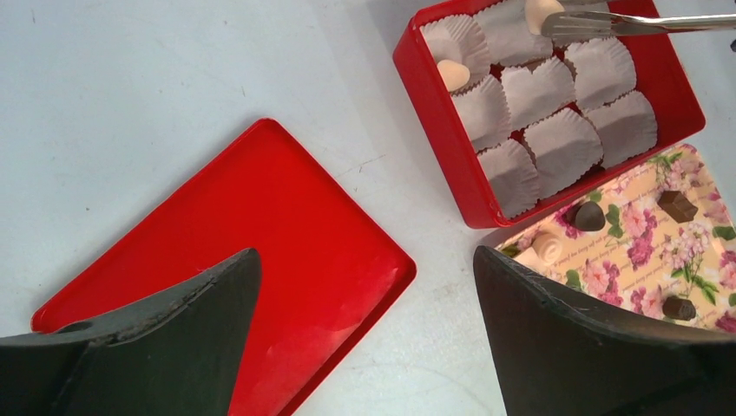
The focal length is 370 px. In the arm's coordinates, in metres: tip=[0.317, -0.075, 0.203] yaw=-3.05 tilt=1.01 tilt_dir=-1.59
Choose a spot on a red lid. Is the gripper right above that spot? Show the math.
Red lid: at (260, 234)
Going straight down, the gripper lands at: (329, 253)
Error right in the picture ~ -0.061 m
Error up in the picture ~ 0.016 m
Picture right, in the arm's axes = (cos(yaw), sin(yaw)) = (cos(-3.05), sin(-3.05)) = (-0.996, -0.091)
Picture up, in the arm's axes = (-sin(yaw), cos(yaw)) = (0.091, -0.996)
Move = error right * picture right + error up * picture up = -0.061 * (-0.996, -0.091) + 0.016 * (0.091, -0.996) = (0.062, -0.010) m
New position = tip + move = (0.317, -0.075) + (0.062, -0.010) = (0.379, -0.085) m
Length of the move = sqrt(0.062**2 + (-0.010)**2) = 0.063 m
Lined up (within 0.02 m)? 0.063 >= 0.02, so no
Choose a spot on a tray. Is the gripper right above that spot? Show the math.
Tray: at (634, 225)
Going straight down, the gripper lands at: (329, 253)
Error right in the picture ~ 0.330 m
Error up in the picture ~ 0.029 m
Picture right, in the arm's axes = (cos(yaw), sin(yaw)) = (cos(-3.05), sin(-3.05)) = (-0.996, -0.091)
Picture up, in the arm's axes = (-sin(yaw), cos(yaw)) = (0.091, -0.996)
Move = error right * picture right + error up * picture up = 0.330 * (-0.996, -0.091) + 0.029 * (0.091, -0.996) = (-0.326, -0.059) m
New position = tip + move = (0.317, -0.075) + (-0.326, -0.059) = (-0.009, -0.134) m
Length of the move = sqrt((-0.326)**2 + (-0.059)**2) = 0.331 m
Lined up (within 0.02 m)? 0.331 >= 0.02, so no
